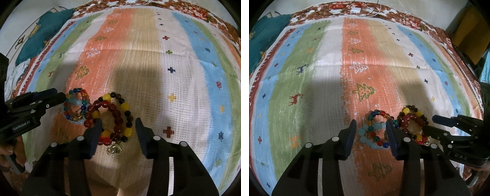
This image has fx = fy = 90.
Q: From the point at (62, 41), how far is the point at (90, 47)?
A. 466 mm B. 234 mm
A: B.
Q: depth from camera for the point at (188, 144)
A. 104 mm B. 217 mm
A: A.
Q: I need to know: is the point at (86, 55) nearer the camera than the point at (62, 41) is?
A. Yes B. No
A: A.
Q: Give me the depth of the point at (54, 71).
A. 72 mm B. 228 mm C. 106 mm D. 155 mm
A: B.
